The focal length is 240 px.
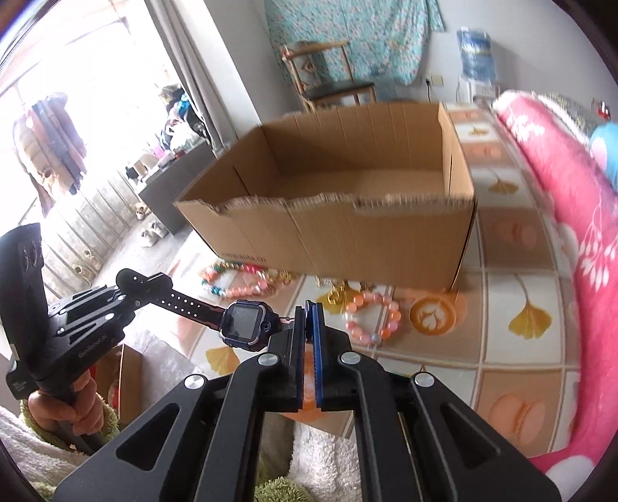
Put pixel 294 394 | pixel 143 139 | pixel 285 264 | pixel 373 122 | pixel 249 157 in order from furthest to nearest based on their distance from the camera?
pixel 143 139 > pixel 249 157 > pixel 373 122 > pixel 285 264 > pixel 294 394

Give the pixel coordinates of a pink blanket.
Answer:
(571,216)

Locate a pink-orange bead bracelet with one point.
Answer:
(372, 316)

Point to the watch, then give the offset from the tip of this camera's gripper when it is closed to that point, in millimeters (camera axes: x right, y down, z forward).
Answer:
[245,322], offset (-51, 18, 55)

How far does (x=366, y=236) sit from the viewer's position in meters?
0.174

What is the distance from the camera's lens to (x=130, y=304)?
14.6 cm

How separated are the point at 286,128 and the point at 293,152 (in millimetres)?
49

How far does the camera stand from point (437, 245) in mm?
152

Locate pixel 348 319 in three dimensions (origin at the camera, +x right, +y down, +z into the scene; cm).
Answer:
(4.0, 6.0, 21.6)

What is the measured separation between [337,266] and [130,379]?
1133 millimetres

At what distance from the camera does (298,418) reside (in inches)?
6.65

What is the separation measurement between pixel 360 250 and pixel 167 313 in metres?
0.287

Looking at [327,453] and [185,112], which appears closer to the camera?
[327,453]

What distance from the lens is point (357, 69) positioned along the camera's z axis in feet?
4.525

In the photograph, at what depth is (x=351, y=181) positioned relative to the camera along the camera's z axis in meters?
0.356

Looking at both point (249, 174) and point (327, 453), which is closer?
point (327, 453)

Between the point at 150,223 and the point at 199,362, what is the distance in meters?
1.663

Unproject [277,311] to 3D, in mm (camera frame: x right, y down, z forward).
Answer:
(-31, 60, 250)

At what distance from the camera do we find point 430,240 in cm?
15.2

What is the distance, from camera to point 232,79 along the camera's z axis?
49.66 inches
